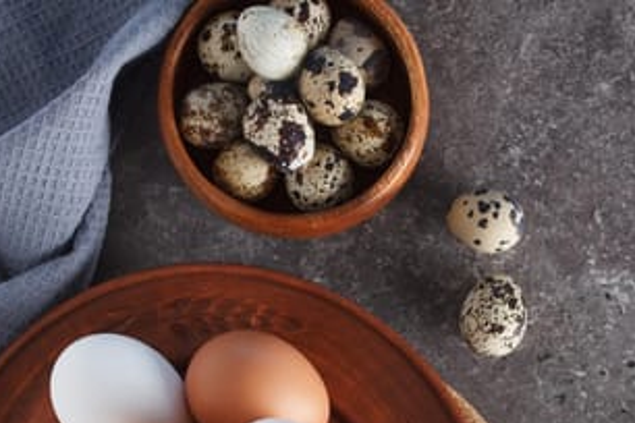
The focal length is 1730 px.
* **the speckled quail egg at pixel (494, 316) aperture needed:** 2.5 centimetres
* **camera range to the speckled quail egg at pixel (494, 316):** 67.2 centimetres
